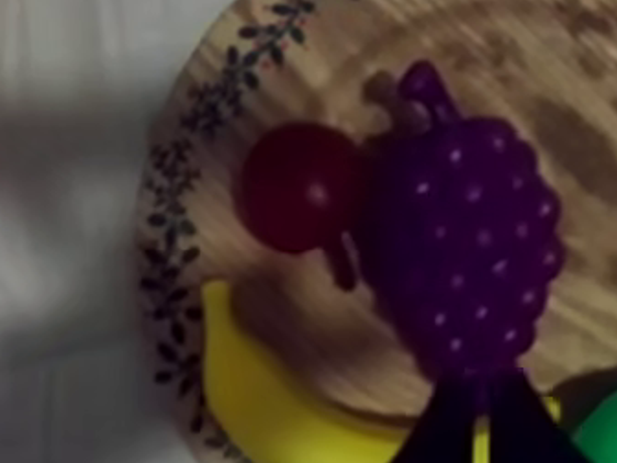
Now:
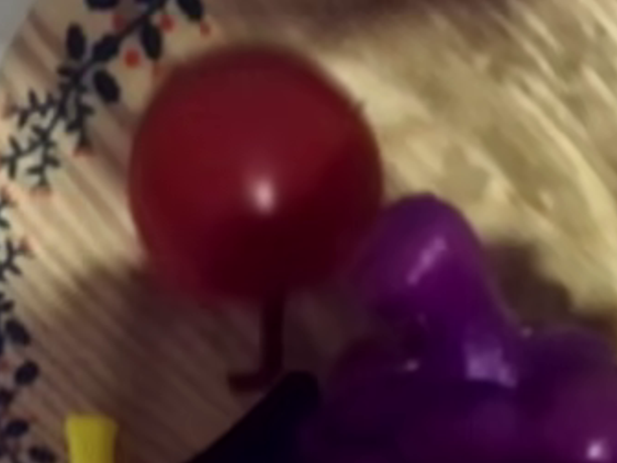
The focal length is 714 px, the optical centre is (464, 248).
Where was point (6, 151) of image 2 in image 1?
[187, 116]
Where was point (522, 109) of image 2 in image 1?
[474, 86]
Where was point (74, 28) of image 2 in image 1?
[231, 48]
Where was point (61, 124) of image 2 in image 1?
[223, 100]
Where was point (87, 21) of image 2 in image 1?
[239, 44]
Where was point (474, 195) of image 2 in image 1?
hidden
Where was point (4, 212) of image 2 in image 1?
[184, 152]
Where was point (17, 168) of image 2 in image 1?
[194, 125]
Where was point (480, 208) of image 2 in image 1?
hidden
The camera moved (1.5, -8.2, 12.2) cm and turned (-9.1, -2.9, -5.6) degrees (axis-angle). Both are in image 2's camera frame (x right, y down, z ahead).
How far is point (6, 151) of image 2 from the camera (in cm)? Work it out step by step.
In image 1: (187, 116)
Lens distortion: too large to triangulate
Estimated depth ≈ 13.7 cm
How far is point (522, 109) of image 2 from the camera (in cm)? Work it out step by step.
In image 1: (474, 86)
Lens distortion: small
With the camera's turn undone = (474, 86) rotated by (9.1, 2.9, 5.6) degrees = (534, -36)
Shift in y = -36 - 109 = -145 px
Pixels from centre = -36 - 248 = -284 px
Depth = (focal length × move down - pixels from centre × move ahead) / shift = (714 × (-8.2) - (-284) × 12.2) / (-145) = (-5854.8 - (-3464.8)) / (-145) = -2390 / (-145) = 16.5 cm
